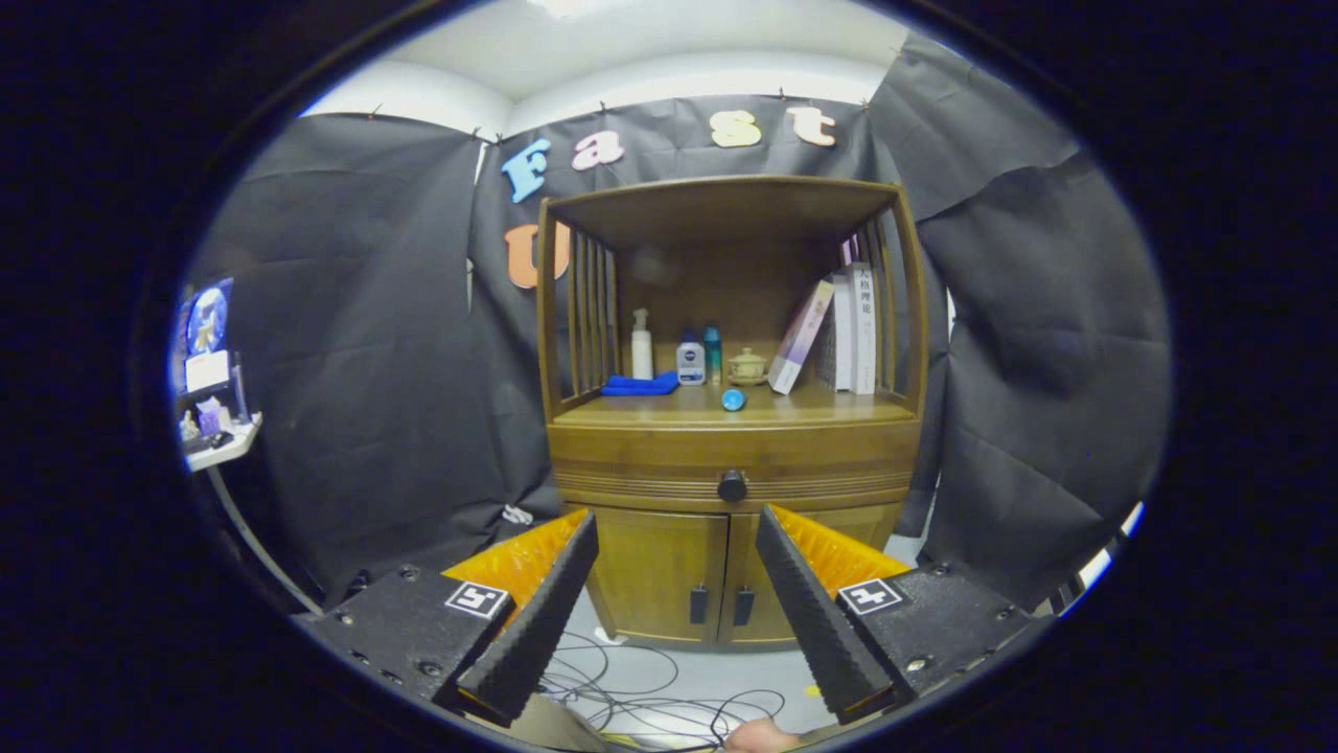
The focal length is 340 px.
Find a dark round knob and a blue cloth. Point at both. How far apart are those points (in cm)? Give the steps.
Dark round knob: pixel (732, 489), depth ≈ 40.0 cm
Blue cloth: pixel (662, 385), depth ≈ 65.3 cm
Gap in the image plane ≈ 17.8 cm
Depth gap = 65.3 - 40.0 = 25.3 cm
Straight-line distance = √(gap in the image plane² + depth gap²) = √(17.8² + 25.3²) = 30.9 cm
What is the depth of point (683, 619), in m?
0.494
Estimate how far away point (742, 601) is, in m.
0.444
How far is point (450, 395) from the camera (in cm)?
103.1
